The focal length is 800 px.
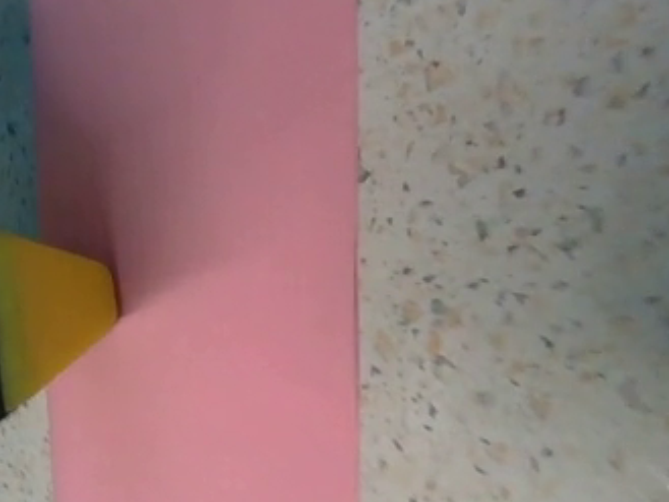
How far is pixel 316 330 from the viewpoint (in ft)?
0.516

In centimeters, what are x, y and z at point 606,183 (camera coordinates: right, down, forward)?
(4.0, -1.0, 11.8)

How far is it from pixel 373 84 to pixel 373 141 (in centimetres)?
1.0

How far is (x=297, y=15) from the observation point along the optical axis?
15.4cm

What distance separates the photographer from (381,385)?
0.485ft

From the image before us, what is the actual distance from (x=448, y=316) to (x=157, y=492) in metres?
0.100

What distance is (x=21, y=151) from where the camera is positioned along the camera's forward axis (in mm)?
225

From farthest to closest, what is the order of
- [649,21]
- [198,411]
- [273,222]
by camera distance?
[198,411] → [273,222] → [649,21]

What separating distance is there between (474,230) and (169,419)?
96mm

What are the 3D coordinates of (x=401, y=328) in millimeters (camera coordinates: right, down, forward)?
(12, 14, 144)

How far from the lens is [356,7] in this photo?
145 millimetres

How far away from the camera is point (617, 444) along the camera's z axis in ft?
0.393

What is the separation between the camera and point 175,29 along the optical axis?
178 millimetres

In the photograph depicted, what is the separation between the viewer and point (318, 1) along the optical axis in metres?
0.151

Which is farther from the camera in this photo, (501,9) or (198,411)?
(198,411)

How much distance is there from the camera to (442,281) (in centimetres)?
13.8

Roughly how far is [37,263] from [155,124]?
45 mm

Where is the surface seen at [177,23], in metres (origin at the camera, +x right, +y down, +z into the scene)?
(-0.035, -0.050, 0.177)

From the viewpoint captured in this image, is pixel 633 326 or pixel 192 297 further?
pixel 192 297

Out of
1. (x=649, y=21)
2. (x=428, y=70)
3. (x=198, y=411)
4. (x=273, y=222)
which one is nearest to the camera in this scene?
(x=649, y=21)

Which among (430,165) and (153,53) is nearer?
(430,165)

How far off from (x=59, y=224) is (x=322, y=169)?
9.6 cm
